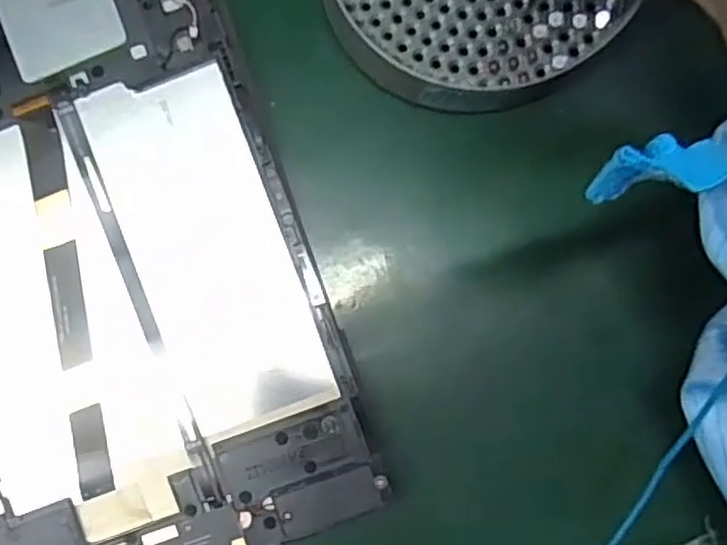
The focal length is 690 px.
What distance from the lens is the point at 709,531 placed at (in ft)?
0.921

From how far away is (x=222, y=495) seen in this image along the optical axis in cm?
24.1

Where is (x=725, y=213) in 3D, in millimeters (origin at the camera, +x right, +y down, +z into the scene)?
(107, -15, 251)

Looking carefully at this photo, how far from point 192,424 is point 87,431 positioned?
0.133 ft

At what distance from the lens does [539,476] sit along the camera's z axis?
286 mm

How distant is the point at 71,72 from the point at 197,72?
0.047 meters

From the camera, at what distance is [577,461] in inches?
11.19

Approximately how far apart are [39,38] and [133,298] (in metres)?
0.102

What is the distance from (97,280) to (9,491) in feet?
0.288

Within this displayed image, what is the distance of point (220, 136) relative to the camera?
26.1 cm

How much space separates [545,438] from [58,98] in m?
0.229

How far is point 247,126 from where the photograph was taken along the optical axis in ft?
0.865

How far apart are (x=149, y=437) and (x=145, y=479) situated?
0.016 metres

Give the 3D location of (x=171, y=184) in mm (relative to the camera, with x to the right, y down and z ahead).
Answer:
(-72, -32, 257)

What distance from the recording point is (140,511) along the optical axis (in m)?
0.237

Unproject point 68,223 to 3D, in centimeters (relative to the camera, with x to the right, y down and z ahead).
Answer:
(-11.1, -1.9, 24.8)

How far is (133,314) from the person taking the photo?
24.8cm

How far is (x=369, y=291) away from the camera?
0.281m
